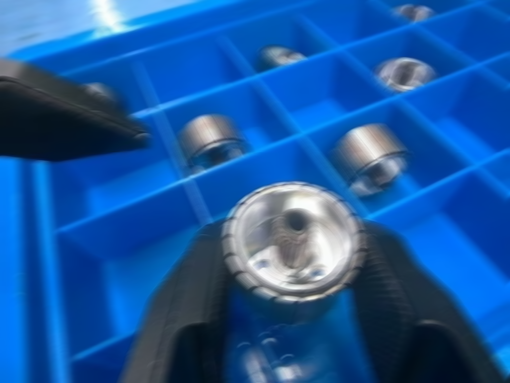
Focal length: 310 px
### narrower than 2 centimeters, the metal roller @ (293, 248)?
no

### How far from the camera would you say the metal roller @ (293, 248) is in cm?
7.9 centimeters

